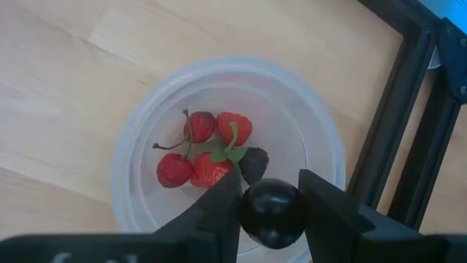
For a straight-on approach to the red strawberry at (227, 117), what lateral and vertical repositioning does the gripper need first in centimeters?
left by 2.5 cm, up by 1.1 cm
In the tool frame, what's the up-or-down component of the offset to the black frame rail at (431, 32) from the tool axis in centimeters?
up by 6.7 cm
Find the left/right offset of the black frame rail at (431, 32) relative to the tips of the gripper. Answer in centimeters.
right by 15.3 cm
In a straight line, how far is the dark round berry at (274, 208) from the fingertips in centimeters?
~2.3 cm
